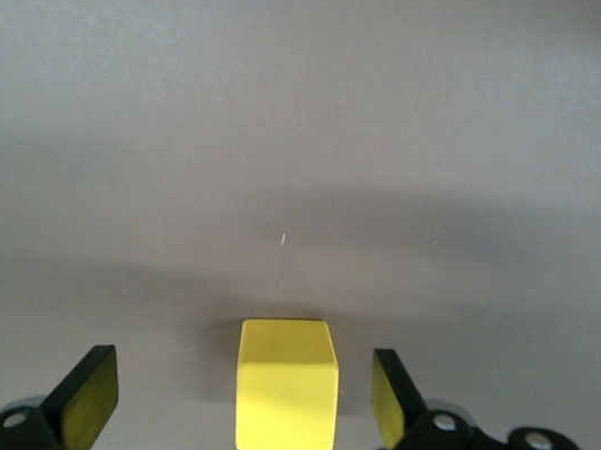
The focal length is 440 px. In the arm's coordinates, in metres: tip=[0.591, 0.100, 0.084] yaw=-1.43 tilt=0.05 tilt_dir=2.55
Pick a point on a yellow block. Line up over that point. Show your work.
Yellow block: pixel (285, 386)
Where the gripper would land: (262, 279)
Gap right in the picture ≈ 0.013 m
Gap up in the picture ≈ -0.037 m
Picture right, in the arm's axes = (cos(yaw), sin(yaw)) = (cos(-1.43), sin(-1.43)) = (0.140, -0.990)
Picture up, in the arm's axes = (-sin(yaw), cos(yaw)) = (0.990, 0.140)
Move = gap right · picture right + gap up · picture up = 0.013 · (0.140, -0.990) + (-0.037) · (0.990, 0.140) = (-0.035, -0.018) m
New position = tip + move = (0.591, 0.100) + (-0.035, -0.018) = (0.556, 0.082) m
Distance to move = √((-0.035)² + (-0.018)²) = 0.039 m
Lined up already (within 0.02 m)? 0.039 ≥ 0.02, so no
